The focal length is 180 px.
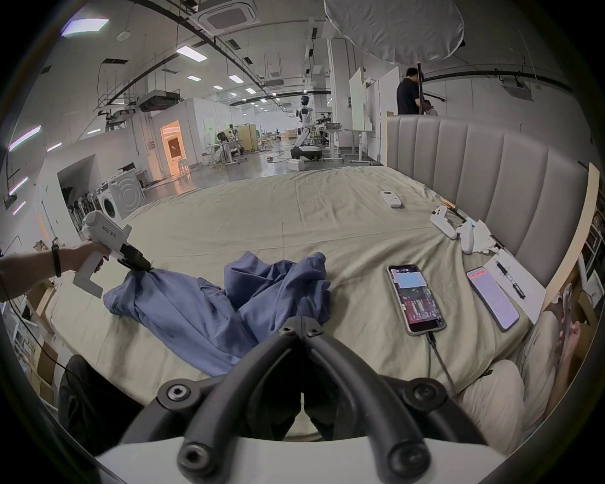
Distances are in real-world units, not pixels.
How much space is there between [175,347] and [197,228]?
44.1cm

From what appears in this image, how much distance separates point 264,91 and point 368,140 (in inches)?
200.02

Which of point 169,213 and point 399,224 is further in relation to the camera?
point 169,213

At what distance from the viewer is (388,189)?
681 millimetres

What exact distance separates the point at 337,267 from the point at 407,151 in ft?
2.671

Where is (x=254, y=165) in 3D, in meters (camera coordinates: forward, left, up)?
(4.212, 1.232, 1.946)

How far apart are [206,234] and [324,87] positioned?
7.938 metres

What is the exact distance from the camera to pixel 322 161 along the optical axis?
3625 millimetres

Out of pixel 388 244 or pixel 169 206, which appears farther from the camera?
pixel 169 206

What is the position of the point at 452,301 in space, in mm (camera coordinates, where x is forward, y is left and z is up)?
(238, -272, -108)

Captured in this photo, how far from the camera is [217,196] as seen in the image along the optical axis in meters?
0.821

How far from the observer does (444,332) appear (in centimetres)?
20.0

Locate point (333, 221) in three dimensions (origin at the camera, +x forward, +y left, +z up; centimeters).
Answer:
(50.2, -8.8, 5.8)

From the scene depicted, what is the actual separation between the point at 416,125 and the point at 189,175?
6242 mm

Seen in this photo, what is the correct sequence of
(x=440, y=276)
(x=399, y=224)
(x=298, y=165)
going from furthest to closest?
(x=298, y=165), (x=399, y=224), (x=440, y=276)

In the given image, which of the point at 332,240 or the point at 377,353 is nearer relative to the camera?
the point at 377,353

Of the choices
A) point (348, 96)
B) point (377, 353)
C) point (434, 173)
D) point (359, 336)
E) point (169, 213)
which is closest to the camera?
point (377, 353)

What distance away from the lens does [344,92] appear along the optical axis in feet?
13.753

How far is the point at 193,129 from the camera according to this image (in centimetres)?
510.9

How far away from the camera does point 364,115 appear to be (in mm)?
2952

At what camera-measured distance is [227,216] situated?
0.599 meters

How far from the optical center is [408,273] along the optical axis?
0.311 metres

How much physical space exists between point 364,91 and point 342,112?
1.998 meters
